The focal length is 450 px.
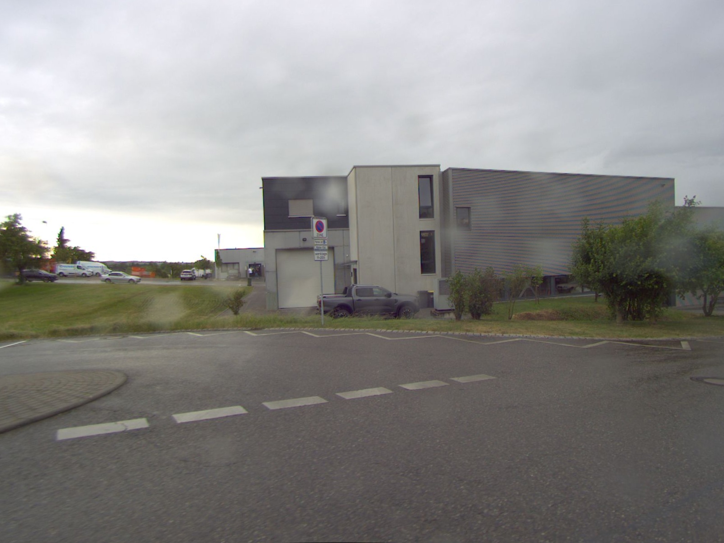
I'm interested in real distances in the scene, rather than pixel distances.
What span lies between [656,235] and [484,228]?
49.2 feet

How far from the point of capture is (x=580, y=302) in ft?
82.2

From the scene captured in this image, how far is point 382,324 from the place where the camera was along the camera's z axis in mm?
13459

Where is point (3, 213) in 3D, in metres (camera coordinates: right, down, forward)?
(-33.14, -5.18, 39.81)

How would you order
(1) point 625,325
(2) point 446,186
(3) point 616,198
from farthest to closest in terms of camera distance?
(3) point 616,198 → (2) point 446,186 → (1) point 625,325

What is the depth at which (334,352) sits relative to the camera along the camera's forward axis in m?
8.67

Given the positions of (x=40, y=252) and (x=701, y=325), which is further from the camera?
(x=40, y=252)

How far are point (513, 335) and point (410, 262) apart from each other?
694 inches

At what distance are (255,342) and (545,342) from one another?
264 inches

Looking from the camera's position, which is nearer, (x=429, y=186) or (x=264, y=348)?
(x=264, y=348)

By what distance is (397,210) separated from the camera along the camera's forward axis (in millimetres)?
28445

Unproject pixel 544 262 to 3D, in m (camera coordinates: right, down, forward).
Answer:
(12.36, -0.62, 30.91)

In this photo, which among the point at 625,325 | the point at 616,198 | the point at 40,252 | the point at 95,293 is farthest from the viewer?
the point at 40,252

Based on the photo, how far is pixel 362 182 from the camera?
2802 cm

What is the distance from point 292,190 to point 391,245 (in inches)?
311

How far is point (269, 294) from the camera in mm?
30179

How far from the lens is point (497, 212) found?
29.2 meters

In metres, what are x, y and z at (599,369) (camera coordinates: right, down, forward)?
(3.92, 1.55, 7.53)

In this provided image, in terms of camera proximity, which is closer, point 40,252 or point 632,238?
point 632,238

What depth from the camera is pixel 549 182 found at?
31.0m

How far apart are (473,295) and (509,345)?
4781 millimetres

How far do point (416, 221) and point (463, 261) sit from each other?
12.4 ft

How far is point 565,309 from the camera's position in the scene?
79.3ft
